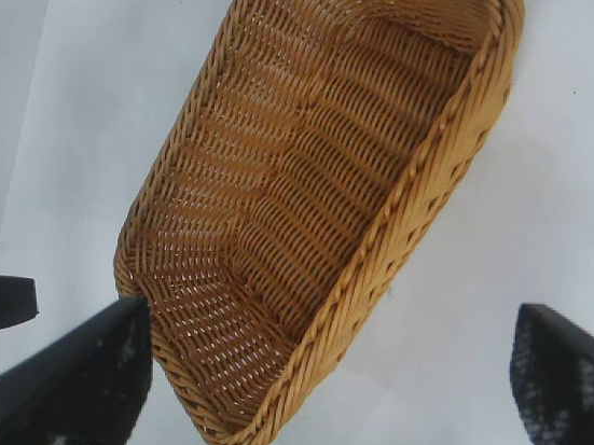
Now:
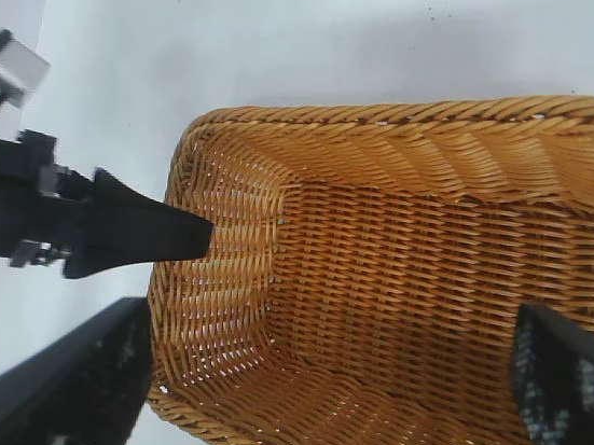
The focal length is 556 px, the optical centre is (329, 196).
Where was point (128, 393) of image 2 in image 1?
on the gripper
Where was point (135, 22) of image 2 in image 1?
[134, 22]
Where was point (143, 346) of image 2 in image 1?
on the gripper
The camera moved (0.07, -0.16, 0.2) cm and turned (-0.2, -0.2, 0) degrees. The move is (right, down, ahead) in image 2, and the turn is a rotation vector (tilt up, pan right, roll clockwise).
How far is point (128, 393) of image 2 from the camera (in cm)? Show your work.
In image 1: it moves with the camera, so can't triangulate
Estimated depth ≈ 11.0 cm
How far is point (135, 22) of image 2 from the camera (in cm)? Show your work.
In image 1: (134, 22)
Lens distortion: small
Corrected for the turn = (134, 22) rotated by (0.2, 0.2, 0) degrees = (136, 20)
Parallax in y = 20 − 22 = -2 px, too small to triangulate
Estimated depth ≈ 55.4 cm
